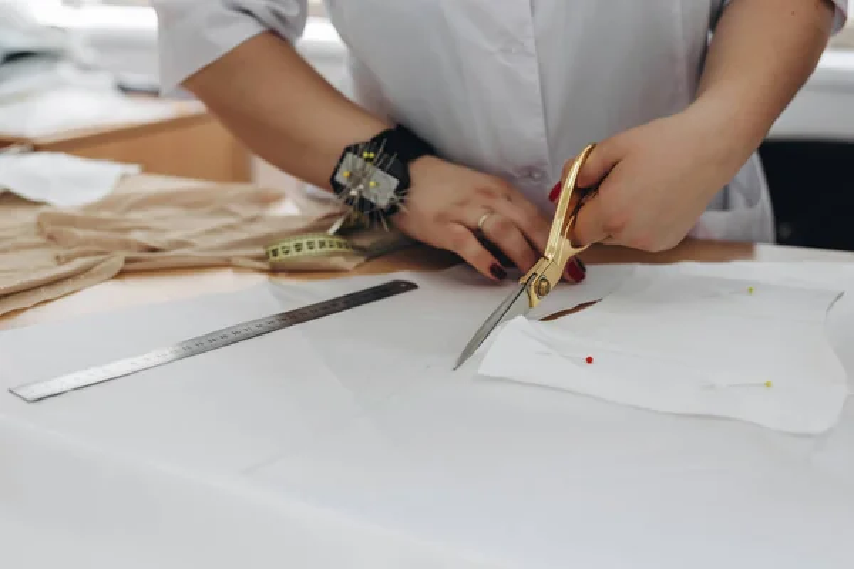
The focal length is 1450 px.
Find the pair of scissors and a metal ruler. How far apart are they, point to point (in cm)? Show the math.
Pair of scissors: at (543, 266), depth ≈ 110.4 cm
Metal ruler: at (207, 343), depth ≈ 106.3 cm
Gap across the image ≈ 25.7 cm
Depth gap = 110.4 − 106.3 = 4.1 cm
Distance = √(gap across the image² + depth gap²) = √(25.7² + 4.1²) = 26.0 cm
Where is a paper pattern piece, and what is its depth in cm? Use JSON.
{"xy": [691, 352], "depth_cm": 104.2}
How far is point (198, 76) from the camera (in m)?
1.381
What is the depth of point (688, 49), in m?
1.351
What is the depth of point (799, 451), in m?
0.908
